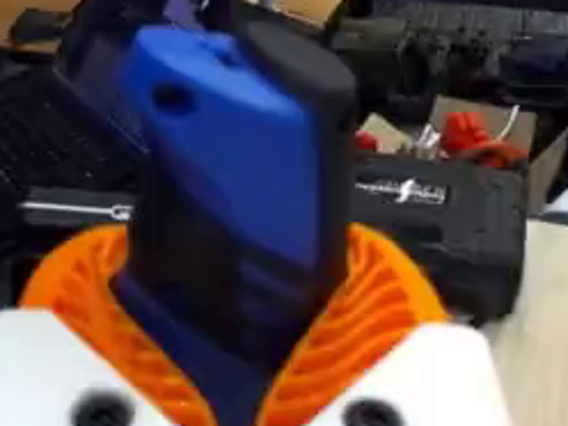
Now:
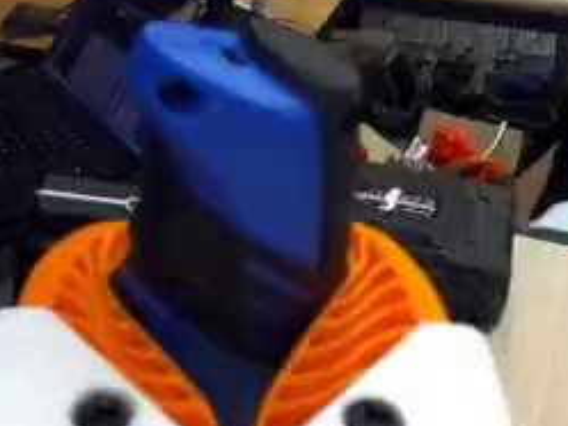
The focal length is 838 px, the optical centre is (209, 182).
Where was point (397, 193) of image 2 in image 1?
[408, 182]
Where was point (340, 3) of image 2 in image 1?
out of view
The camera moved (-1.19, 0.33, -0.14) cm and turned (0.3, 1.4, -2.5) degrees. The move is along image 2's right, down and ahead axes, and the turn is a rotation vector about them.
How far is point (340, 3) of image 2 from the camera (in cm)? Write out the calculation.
Match in image 1: out of view, so can't triangulate
Depth ≈ 186.7 cm
